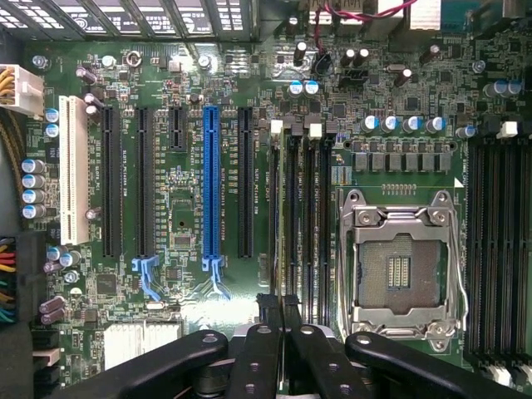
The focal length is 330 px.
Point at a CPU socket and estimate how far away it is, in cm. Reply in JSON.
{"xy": [400, 287], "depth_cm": 20.3}
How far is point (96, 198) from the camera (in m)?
0.20
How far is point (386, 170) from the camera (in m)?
0.20
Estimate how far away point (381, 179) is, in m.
0.20
